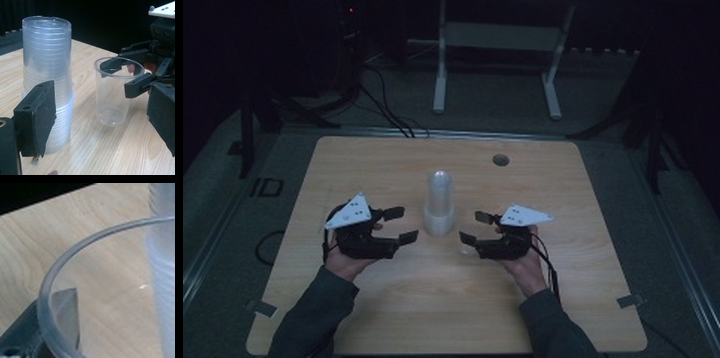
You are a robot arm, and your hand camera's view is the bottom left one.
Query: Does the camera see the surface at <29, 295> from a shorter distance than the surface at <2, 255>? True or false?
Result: true
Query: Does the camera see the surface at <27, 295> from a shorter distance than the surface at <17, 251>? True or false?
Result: true
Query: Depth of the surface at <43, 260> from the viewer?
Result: 38.5 cm
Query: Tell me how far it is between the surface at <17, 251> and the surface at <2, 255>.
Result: 1.6 cm
